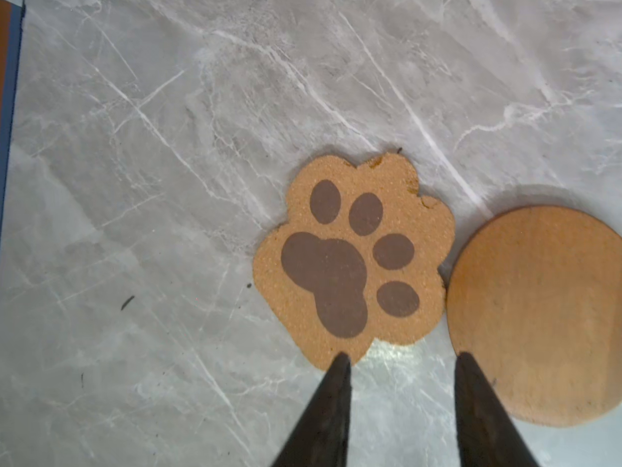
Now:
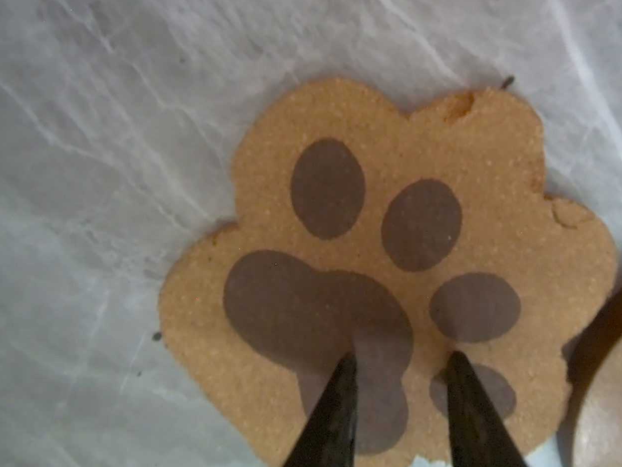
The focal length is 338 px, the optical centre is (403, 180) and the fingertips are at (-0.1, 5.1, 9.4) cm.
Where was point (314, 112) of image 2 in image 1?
[318, 169]
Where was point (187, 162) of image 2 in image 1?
[267, 198]
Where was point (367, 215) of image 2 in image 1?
[342, 211]
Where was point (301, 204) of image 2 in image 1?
[314, 209]
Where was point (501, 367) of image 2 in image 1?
[409, 281]
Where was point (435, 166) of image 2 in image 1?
[369, 186]
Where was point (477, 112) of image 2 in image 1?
[384, 162]
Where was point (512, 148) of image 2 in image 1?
[400, 176]
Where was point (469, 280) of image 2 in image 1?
[389, 237]
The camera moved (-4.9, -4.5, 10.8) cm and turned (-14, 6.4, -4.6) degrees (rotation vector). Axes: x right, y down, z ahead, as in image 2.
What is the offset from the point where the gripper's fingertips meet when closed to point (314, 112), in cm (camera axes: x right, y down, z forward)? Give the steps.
Same point in image 1: (318, 169)
Lens distortion: small, but non-square pixels can throw off triangulation
Depth by eye ≈ 8.6 cm
Right of the camera = (x - centre x) · depth / focal length = (314 - 403) · 8.6 / 338 = -2.3 cm
Down from the camera = (y - centre y) · depth / focal length = (112 - 180) · 8.6 / 338 = -1.7 cm
From the fingertips = (right, down, depth) - fingertips = (-2.3, -1.7, 8.6) - (-0.1, 5.1, 9.4) = (-2.2, -6.8, -0.8) cm
Between the fingers? no
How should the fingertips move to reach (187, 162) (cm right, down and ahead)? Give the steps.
Same point in image 1: (267, 198)
Lens distortion: small, but non-square pixels can throw off triangulation
Depth by eye ≈ 9.6 cm
Right of the camera = (x - centre x) · depth / focal length = (187 - 403) · 9.6 / 338 = -6.1 cm
Down from the camera = (y - centre y) · depth / focal length = (162 - 180) · 9.6 / 338 = -0.5 cm
From the fingertips = (right, down, depth) - fingertips = (-6.1, -0.5, 9.6) - (-0.1, 5.1, 9.4) = (-6.0, -5.6, 0.2) cm
Between the fingers? no
